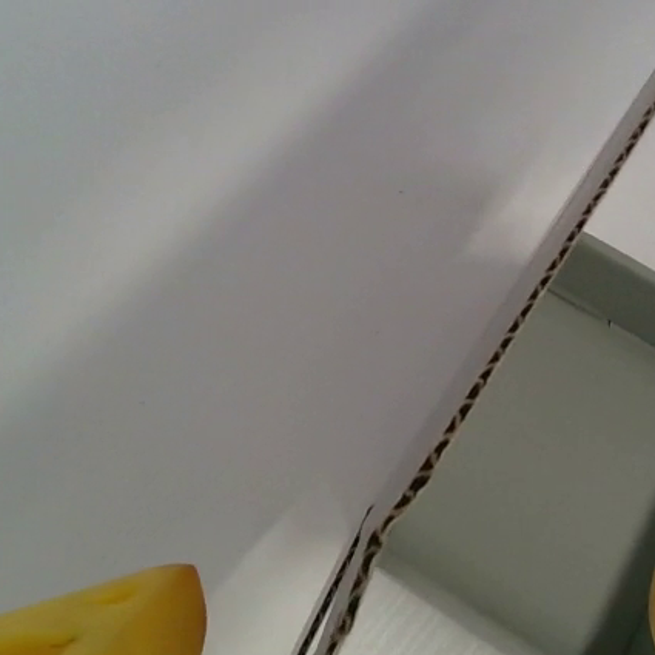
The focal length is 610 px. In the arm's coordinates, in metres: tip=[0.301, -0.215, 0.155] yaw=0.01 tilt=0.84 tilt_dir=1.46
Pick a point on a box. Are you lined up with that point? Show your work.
Box: pixel (623, 440)
Where the gripper would land if lowered straight down: (364, 600)
Offset right in the picture ~ 0.108 m
Offset up in the picture ~ 0.064 m
Picture right, in the arm's axes = (cos(yaw), sin(yaw)) = (cos(0.01), sin(0.01)) = (1.000, 0.010)
Picture up, in the arm's axes = (-sin(yaw), cos(yaw)) = (-0.010, 1.000)
Move = offset right * picture right + offset up * picture up = 0.108 * (1.000, 0.010) + 0.064 * (-0.010, 1.000) = (0.107, 0.065) m
Goal = tip + move = (0.301, -0.215) + (0.107, 0.065) = (0.408, -0.150) m
Distance to move = sqrt(0.107**2 + 0.065**2) = 0.125 m
Lined up (within 0.02 m)? 0.125 >= 0.02, so no
